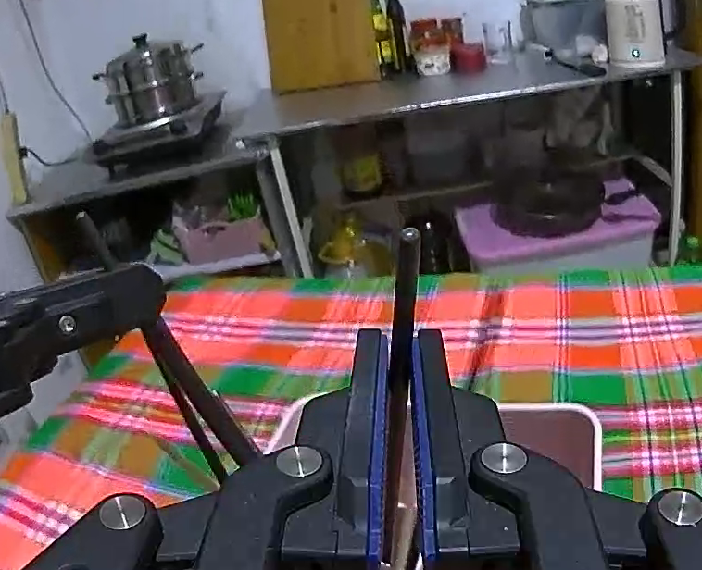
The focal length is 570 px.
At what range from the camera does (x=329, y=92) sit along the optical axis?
149.9 centimetres

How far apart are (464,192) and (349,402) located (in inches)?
62.54

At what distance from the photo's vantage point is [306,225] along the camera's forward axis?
157.3 centimetres

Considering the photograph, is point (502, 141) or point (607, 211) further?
point (502, 141)

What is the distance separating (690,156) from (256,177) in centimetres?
119.6

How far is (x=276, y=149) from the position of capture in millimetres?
1269

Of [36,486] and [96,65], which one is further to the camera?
[96,65]

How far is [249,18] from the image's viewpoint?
153.2 cm

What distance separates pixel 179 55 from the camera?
133.4 cm

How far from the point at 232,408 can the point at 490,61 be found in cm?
131.8

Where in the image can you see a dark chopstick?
(406, 286)

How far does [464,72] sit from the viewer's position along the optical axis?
55.56 inches

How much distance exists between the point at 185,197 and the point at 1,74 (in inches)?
25.41

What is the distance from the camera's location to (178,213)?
1.409 metres

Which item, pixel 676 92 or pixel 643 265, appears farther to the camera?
pixel 643 265

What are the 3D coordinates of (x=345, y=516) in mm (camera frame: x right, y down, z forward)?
(-1, 33, 75)

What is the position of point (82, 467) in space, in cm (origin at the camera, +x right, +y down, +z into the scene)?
(-23.7, 16.8, 45.0)

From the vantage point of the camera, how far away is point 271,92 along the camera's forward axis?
5.296ft
